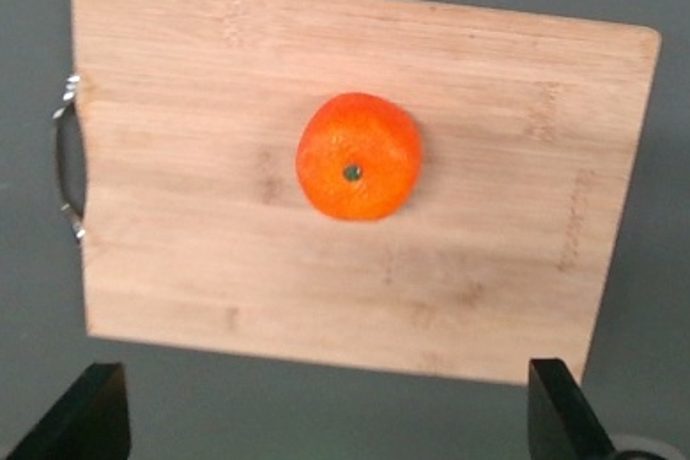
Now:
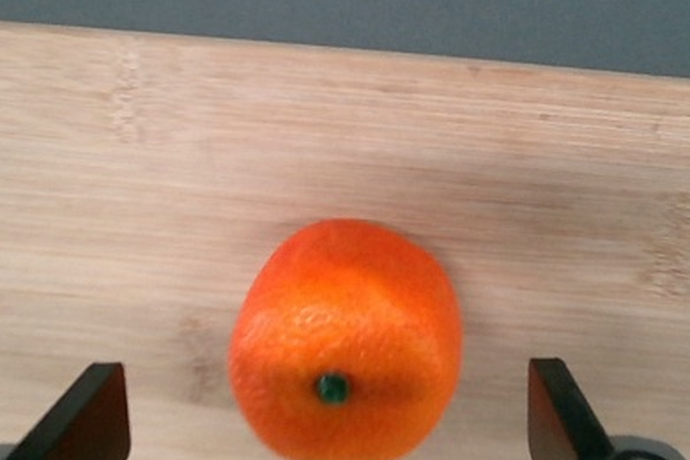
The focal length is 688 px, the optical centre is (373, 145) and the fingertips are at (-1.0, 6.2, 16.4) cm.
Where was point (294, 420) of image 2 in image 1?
[332, 189]
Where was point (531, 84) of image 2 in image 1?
[464, 17]
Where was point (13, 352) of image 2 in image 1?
[158, 172]
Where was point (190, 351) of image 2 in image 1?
[264, 172]
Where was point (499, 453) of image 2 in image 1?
[444, 235]
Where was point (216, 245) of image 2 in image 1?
[281, 108]
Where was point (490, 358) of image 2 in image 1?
[440, 177]
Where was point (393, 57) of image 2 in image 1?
[387, 0]
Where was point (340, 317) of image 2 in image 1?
[356, 136]
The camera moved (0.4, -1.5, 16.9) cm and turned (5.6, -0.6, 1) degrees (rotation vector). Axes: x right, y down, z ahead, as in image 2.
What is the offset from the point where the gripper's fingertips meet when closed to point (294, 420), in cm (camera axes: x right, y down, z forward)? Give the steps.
Same point in image 1: (332, 189)
Lens distortion: small
Corrected for the turn = (332, 189) rotated by (-5.6, 0.6, -1) degrees = (340, 258)
Shift in y = 258 - 420 = -162 px
Pixels from centre = 258 - 145 = 113 px
Depth = (focal length · move down - pixels from centre · move ahead) / shift = (688 · (-1.5) - 113 · 16.9) / (-162) = (-1032 - 1909.7) / (-162) = -2941.7 / (-162) = 18.2 cm
Right of the camera = (x - centre x) · depth / focal length = (294 - 373) · 18.2 / 688 = -2.1 cm
Down from the camera = (y - centre y) · depth / focal length = (420 - 145) · 18.2 / 688 = 7.3 cm
Offset = (right, down, depth) - fingertips = (-2.1, 7.3, 18.2) - (-1.0, 6.2, 16.4) = (-1.1, 1.1, 1.8) cm
Between the fingers? no
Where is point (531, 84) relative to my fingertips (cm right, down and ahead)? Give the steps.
Same point in image 1: (464, 17)
Lens distortion: small
Corrected for the turn = (464, 17) rotated by (-5.6, 0.6, -1) degrees = (468, 84)
Shift in x = 468 - 531 = -63 px
Pixels from centre = 468 - 373 = 95 px
Depth = (focal length · move right - pixels from centre · move ahead) / shift = (688 · 0.4 - 95 · 16.9) / (-63) = (275.2 - 1605.5) / (-63) = -1330.3 / (-63) = 21.1 cm
Right of the camera = (x - centre x) · depth / focal length = (531 - 373) · 21.1 / 688 = 4.8 cm
Down from the camera = (y - centre y) · depth / focal length = (84 - 145) · 21.1 / 688 = -1.9 cm
Offset = (right, down, depth) - fingertips = (4.8, -1.9, 21.1) - (-1.0, 6.2, 16.4) = (5.8, -8.1, 4.7) cm
Between the fingers? no
